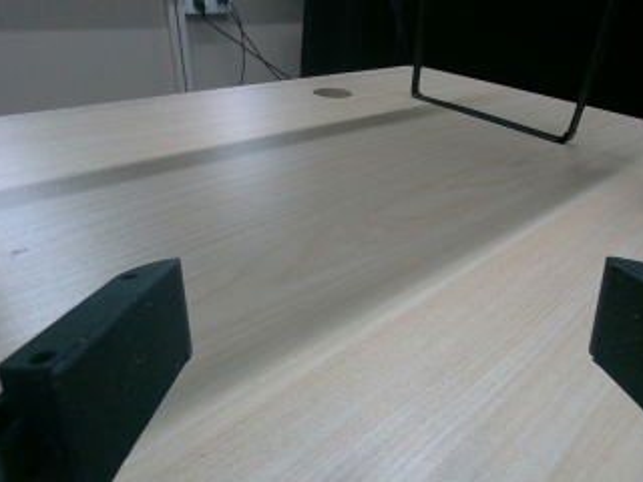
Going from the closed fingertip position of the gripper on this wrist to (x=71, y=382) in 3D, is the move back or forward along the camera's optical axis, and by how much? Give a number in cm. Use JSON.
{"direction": "back", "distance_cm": 5.3}

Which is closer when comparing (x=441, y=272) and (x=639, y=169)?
(x=441, y=272)

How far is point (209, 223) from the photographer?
297mm

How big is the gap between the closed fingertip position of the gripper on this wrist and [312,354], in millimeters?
99

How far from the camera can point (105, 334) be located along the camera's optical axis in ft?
0.219

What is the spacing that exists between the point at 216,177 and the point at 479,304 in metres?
0.232

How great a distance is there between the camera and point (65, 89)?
4.703ft

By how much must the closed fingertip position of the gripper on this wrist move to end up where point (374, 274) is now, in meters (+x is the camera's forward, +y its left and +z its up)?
(0.140, -0.013, -0.012)

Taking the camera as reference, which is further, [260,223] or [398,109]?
[398,109]

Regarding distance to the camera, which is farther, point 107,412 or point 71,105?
point 71,105

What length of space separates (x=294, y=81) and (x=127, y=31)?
1082 mm

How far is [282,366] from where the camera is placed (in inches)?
7.56

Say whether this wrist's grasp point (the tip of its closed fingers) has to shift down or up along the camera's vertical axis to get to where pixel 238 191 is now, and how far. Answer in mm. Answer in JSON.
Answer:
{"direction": "up", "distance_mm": 45}

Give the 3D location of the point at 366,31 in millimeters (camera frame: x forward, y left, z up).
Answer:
(1421, -150, 690)

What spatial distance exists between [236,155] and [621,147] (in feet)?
1.406

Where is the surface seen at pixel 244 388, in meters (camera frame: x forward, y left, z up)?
(0.181, 0.031, -0.061)

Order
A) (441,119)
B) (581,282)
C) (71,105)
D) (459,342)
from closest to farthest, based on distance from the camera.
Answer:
1. (459,342)
2. (581,282)
3. (441,119)
4. (71,105)

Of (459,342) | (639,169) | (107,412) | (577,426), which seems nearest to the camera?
(107,412)

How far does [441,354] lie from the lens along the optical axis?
7.81 inches

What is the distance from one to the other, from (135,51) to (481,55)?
1134mm

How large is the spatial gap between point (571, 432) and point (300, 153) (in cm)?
32.1

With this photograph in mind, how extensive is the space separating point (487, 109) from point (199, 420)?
1.854 feet

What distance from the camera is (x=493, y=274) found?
0.255m

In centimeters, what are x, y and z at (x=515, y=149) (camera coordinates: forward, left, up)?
(45.3, -20.8, 9.8)

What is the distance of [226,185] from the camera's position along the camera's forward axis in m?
0.350

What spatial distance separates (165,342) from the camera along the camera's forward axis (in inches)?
3.29

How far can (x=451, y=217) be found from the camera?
12.41 inches
